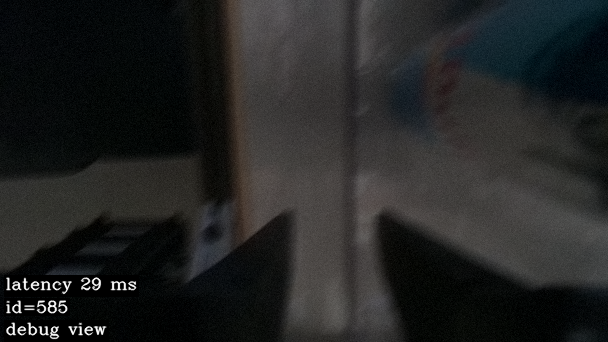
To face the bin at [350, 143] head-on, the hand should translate 1.6 cm right and 0.3 cm up.
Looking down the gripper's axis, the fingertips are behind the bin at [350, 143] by 9.8 cm.
